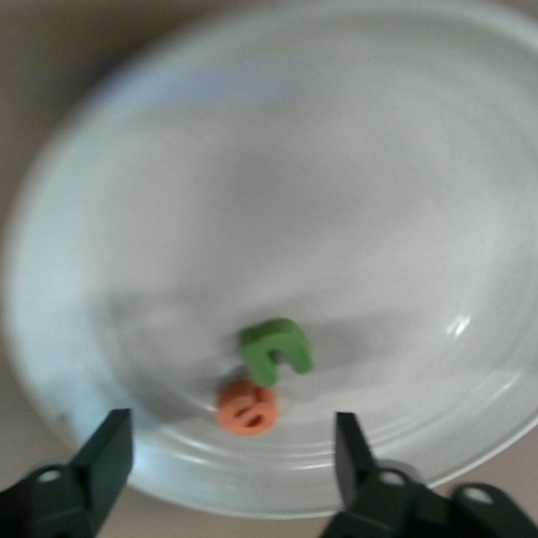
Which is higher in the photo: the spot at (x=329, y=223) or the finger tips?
the spot at (x=329, y=223)
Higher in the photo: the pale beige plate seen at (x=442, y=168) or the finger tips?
the pale beige plate seen at (x=442, y=168)
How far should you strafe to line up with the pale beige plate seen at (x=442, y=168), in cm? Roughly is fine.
right by 7
